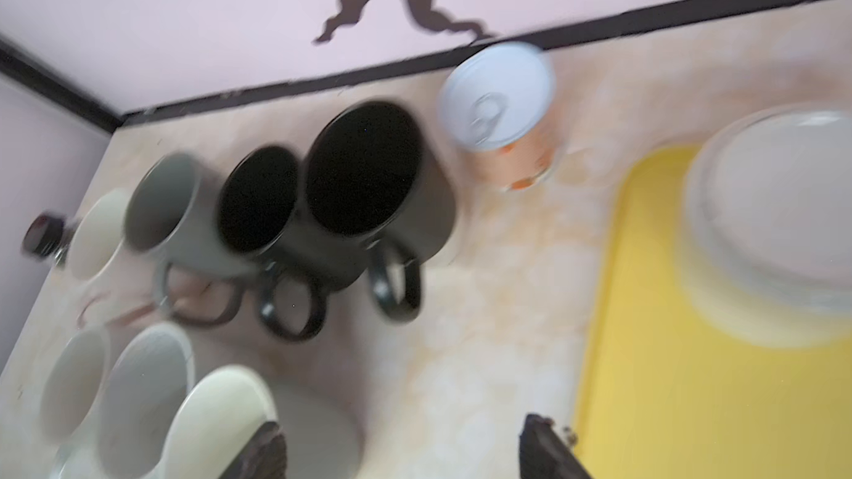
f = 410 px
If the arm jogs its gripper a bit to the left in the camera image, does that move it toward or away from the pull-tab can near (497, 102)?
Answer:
away from
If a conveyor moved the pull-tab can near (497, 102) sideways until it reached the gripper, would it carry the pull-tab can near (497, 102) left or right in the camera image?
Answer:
left
